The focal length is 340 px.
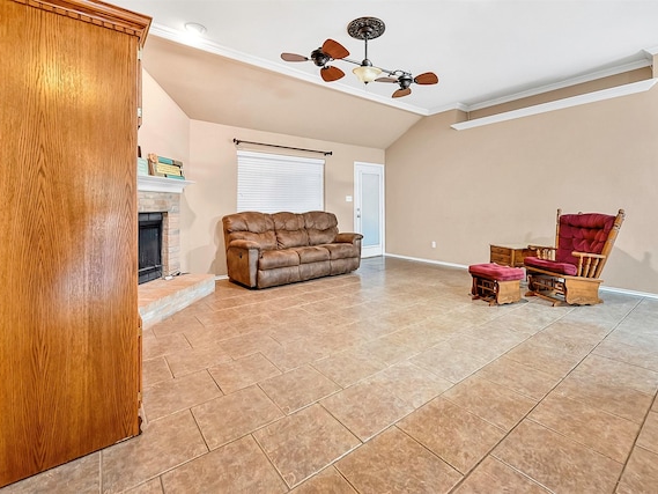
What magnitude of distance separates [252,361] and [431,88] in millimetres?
4765

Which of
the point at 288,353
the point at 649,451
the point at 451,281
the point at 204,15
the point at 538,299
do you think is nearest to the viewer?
the point at 649,451

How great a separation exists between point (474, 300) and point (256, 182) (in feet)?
12.5

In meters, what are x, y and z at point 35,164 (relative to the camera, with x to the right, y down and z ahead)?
(-1.11, -0.31, 1.29)

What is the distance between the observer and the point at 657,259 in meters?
3.93

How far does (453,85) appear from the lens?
4.97m

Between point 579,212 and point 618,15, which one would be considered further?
point 579,212

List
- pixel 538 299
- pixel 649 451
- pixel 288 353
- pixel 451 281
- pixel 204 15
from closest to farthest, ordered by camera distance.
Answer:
1. pixel 649 451
2. pixel 288 353
3. pixel 204 15
4. pixel 538 299
5. pixel 451 281

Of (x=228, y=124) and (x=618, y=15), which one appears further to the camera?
(x=228, y=124)

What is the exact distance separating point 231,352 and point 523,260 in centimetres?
382

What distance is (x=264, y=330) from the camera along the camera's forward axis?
9.58ft

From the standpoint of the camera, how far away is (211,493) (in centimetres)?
123

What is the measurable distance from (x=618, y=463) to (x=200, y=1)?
4.11 meters

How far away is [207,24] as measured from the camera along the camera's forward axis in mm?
3315

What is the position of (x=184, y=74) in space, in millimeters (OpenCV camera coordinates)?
(-1745, -2084, 4084)

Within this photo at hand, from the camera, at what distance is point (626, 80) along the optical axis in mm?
4270

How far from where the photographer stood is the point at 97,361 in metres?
1.42

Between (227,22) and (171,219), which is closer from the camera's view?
(227,22)

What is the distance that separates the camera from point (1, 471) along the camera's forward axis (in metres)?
1.26

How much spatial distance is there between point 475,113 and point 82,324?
647cm

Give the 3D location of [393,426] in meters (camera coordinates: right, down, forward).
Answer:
(0.31, 0.86, 1.60)

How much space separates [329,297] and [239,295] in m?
1.10

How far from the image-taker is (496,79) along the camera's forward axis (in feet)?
15.5
